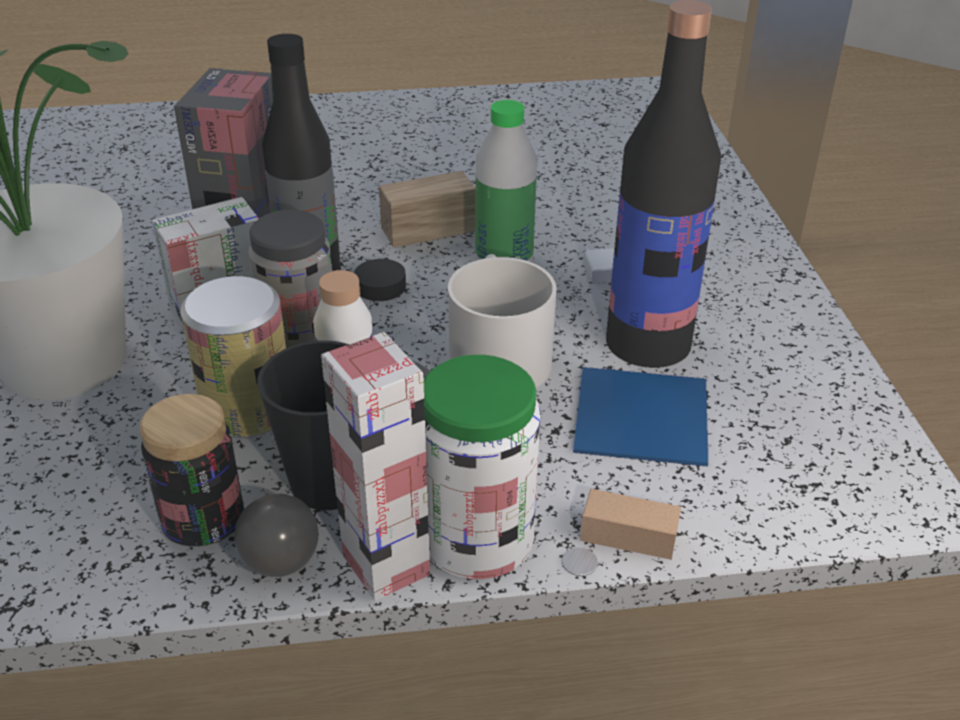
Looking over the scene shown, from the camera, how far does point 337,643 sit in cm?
154.9

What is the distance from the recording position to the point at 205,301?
82.2cm

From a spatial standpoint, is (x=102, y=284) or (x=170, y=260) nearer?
(x=102, y=284)

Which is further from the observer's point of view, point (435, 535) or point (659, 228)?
point (659, 228)

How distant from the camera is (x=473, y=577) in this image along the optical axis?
74.4cm

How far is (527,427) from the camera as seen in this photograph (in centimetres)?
68.8

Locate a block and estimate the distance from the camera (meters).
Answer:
(427, 208), 1.074 meters

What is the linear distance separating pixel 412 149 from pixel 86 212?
0.46 metres

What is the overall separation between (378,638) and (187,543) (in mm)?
837

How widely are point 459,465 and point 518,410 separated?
5.1 centimetres

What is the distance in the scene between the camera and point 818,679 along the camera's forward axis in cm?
150.5

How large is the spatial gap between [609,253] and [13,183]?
530mm

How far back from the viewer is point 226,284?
0.84 meters

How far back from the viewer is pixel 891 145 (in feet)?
9.07

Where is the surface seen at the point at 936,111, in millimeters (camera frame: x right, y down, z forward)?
(1225, -667, 2922)

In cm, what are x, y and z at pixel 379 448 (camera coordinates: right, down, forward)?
(-6.1, 5.3, 65.8)

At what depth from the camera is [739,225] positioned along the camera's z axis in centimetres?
112.5

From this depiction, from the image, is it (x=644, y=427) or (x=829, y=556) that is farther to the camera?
(x=644, y=427)

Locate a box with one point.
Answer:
[379, 462]
